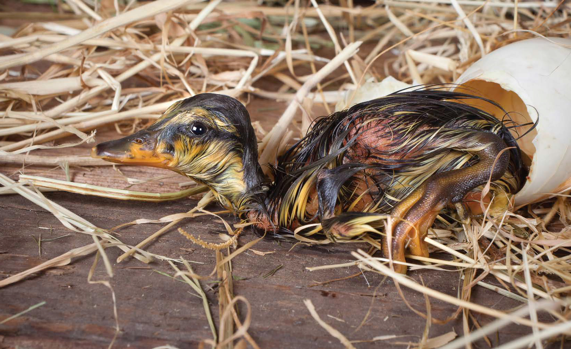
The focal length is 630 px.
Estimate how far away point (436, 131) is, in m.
0.168
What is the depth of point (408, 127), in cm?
16.9
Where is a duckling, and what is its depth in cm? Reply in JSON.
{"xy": [338, 163], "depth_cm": 17.2}
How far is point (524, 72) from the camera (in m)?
0.172
